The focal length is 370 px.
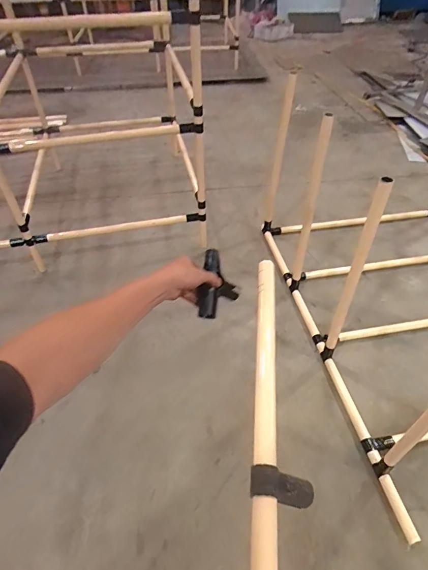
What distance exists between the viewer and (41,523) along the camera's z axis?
2.785 ft

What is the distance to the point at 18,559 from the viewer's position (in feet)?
2.624

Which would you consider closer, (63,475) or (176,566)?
(176,566)

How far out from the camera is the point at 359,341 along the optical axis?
3.910ft

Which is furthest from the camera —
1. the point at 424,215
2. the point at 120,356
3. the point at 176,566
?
the point at 424,215

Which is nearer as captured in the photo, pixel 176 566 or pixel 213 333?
pixel 176 566

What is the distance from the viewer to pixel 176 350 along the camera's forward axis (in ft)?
4.061

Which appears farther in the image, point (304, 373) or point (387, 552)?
point (304, 373)

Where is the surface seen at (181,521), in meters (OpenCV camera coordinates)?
(-0.075, 0.546, 0.856)

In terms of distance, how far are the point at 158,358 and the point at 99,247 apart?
59.7 cm

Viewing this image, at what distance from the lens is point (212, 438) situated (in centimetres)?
100.8

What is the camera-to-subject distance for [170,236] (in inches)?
63.86

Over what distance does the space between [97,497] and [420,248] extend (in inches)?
58.79

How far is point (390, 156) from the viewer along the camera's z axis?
216.1 cm

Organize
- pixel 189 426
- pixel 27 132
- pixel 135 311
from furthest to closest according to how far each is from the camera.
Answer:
pixel 27 132 → pixel 189 426 → pixel 135 311

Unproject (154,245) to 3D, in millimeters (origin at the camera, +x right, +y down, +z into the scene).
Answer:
(-259, -171, 1613)

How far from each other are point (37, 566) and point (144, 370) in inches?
21.25

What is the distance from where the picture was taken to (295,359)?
3.857 ft

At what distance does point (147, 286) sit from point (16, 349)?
210 mm

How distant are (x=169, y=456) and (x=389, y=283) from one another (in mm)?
994

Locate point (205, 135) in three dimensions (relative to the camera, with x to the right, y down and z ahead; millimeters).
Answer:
(-50, -884, 2197)

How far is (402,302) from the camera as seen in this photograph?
4.384ft

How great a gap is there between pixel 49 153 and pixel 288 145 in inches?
50.02
